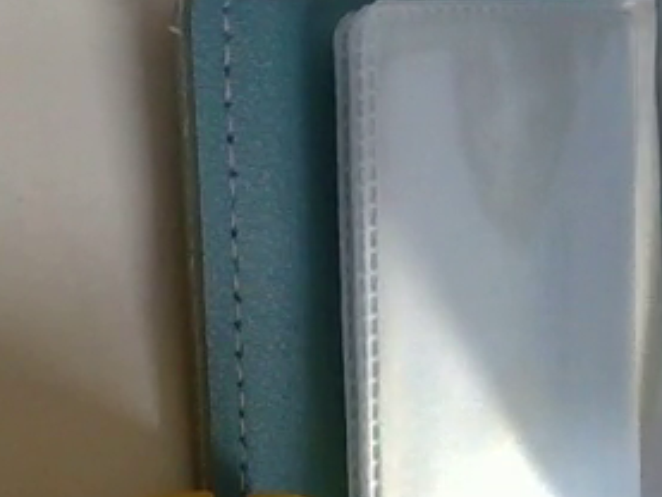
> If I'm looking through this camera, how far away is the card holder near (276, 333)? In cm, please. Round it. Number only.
9
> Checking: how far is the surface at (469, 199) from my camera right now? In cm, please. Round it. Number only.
10
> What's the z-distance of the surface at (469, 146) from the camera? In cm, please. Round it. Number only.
10
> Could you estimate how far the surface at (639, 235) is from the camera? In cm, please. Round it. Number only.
13
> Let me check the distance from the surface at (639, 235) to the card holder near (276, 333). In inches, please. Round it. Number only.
2
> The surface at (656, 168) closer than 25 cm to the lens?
Yes
